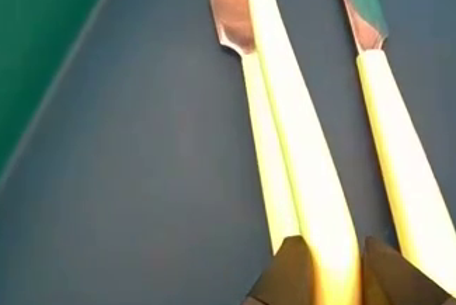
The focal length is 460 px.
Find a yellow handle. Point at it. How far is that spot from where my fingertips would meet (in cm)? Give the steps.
Where the fingertips would meet: pixel (341, 262), depth ≈ 10.9 cm
Yellow handle: pixel (425, 226), depth ≈ 13.8 cm
Ahead = object depth - fingertip depth = 13.8 - 10.9 = 2.9 cm
Right of the fingertips ≈ 2.8 cm
Down from the fingertips ≈ -0.6 cm
Straight-line distance = sqrt(ahead^2 + right^2 + down^2) = sqrt(2.9^2 + 2.8^2 + (-0.6)^2) = 4.1 cm
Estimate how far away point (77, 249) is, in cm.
14.9
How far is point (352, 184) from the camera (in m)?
0.16
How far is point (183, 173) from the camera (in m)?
0.16
